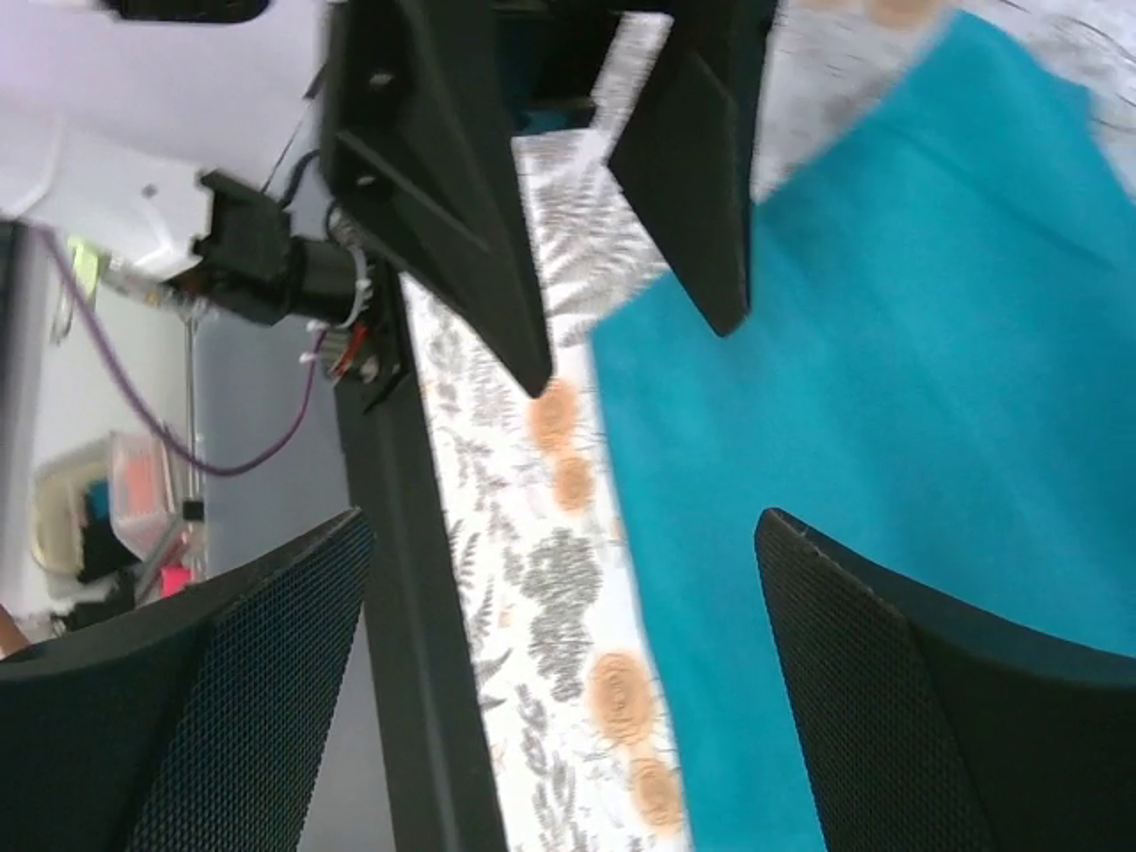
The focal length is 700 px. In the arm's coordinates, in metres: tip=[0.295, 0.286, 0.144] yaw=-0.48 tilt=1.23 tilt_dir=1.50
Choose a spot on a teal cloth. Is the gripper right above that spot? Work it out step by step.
Teal cloth: at (920, 391)
Going straight down, the gripper lands at: (856, 535)
Error right in the picture ≈ 0.026 m
Error up in the picture ≈ 0.045 m
Picture right, in the arm's axes = (cos(yaw), sin(yaw)) = (cos(-0.48), sin(-0.48)) = (0.887, -0.462)
Picture up, in the arm's axes = (-sin(yaw), cos(yaw)) = (0.462, 0.887)
Move = error right × picture right + error up × picture up = 0.026 × (0.887, -0.462) + 0.045 × (0.462, 0.887) = (0.044, 0.028) m
New position = tip + move = (0.295, 0.286) + (0.044, 0.028) = (0.339, 0.314) m
Distance to move = √(0.044² + 0.028²) = 0.052 m
Lined up (within 0.02 m)? 0.052 ≥ 0.02, so no
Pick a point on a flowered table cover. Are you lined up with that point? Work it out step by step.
Flowered table cover: at (586, 758)
Going straight down, the gripper lands at: (856, 535)
Error right in the picture ≈ -0.145 m
Error up in the picture ≈ -0.102 m
Picture right, in the arm's axes = (cos(yaw), sin(yaw)) = (cos(-0.48), sin(-0.48)) = (0.887, -0.462)
Picture up, in the arm's axes = (-sin(yaw), cos(yaw)) = (0.462, 0.887)
Move = error right × picture right + error up × picture up = -0.145 × (0.887, -0.462) + (-0.102) × (0.462, 0.887) = (-0.176, -0.023) m
New position = tip + move = (0.295, 0.286) + (-0.176, -0.023) = (0.119, 0.263) m
Distance to move = √((-0.176)² + (-0.023)²) = 0.177 m
Lined up (within 0.02 m)? 0.177 ≥ 0.02, so no
